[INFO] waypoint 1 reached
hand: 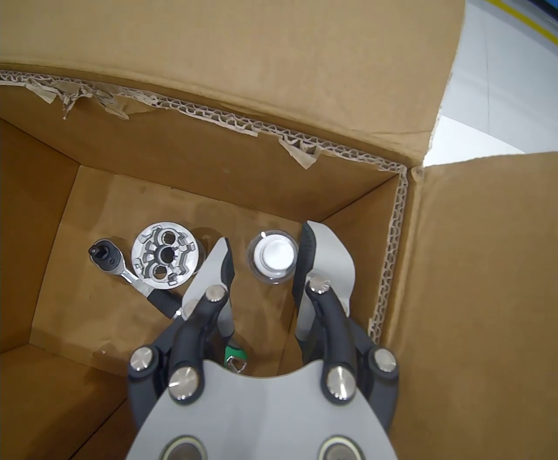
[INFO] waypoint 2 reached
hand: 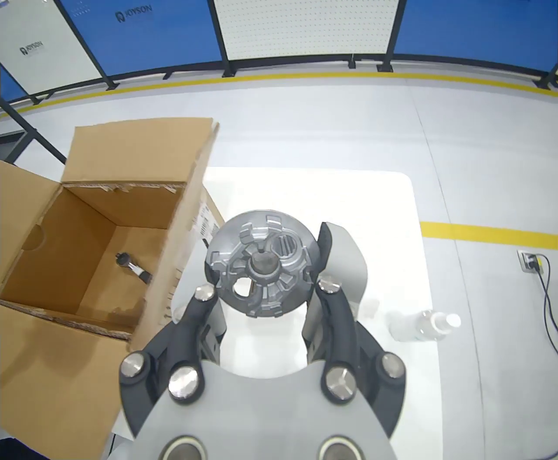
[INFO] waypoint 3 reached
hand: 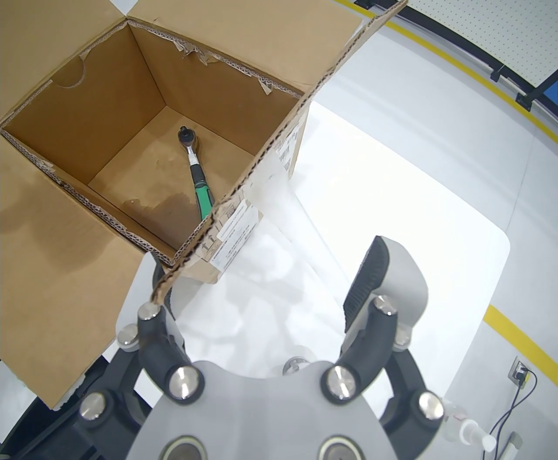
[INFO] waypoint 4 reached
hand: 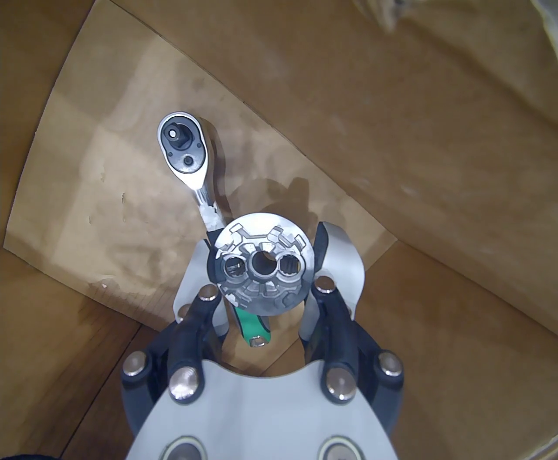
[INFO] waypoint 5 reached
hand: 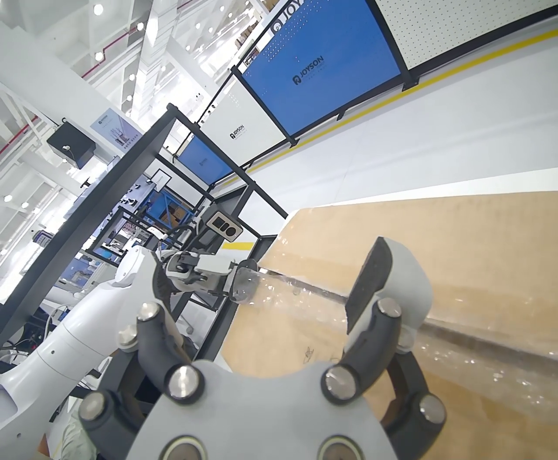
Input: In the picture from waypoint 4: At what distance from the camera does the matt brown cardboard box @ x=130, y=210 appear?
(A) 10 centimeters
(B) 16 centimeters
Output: B
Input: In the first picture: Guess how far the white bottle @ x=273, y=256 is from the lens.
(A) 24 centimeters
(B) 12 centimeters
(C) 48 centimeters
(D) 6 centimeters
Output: B
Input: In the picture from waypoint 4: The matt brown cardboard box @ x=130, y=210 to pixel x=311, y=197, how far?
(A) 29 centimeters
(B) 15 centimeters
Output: B
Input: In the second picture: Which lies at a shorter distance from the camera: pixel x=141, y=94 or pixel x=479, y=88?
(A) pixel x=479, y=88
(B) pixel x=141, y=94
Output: A
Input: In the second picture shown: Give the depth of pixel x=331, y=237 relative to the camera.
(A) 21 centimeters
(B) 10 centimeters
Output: B
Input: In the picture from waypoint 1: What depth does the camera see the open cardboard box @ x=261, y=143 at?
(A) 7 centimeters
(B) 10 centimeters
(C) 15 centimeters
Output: B
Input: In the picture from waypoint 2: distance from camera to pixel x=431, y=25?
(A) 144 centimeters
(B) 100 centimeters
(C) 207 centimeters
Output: A
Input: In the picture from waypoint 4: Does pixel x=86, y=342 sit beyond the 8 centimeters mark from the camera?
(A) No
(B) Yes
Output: B
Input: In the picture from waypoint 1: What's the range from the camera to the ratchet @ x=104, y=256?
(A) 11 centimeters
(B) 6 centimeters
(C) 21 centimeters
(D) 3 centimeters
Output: C
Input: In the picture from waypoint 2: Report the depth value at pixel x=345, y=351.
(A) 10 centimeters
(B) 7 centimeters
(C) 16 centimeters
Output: B
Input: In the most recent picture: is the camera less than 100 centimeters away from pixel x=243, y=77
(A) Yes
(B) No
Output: B
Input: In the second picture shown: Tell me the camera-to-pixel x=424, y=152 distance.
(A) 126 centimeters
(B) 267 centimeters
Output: A
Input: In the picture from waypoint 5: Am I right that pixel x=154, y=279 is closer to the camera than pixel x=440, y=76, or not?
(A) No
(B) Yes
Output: B
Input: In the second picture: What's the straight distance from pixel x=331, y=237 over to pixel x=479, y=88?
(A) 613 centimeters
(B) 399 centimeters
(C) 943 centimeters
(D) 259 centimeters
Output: D
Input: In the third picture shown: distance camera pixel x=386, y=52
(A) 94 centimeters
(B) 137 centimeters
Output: B
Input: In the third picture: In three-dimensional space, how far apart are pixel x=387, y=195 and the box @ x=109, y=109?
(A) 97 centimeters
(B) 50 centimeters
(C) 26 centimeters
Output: B
